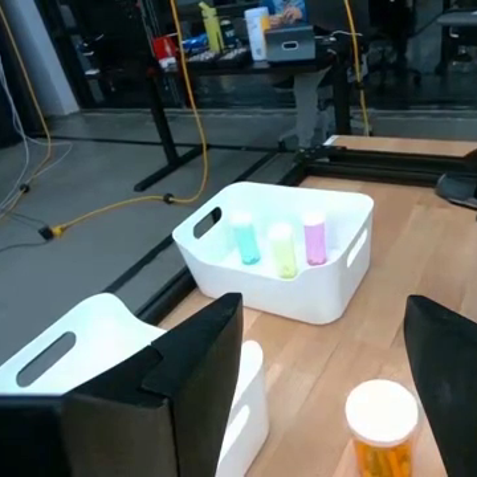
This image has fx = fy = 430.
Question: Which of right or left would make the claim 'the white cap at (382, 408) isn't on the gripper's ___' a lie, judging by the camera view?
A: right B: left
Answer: A: right

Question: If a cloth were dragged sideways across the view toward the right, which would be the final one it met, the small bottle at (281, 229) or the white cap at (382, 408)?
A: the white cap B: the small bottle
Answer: A: the white cap

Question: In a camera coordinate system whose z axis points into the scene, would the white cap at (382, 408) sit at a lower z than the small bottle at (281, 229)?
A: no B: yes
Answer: B: yes

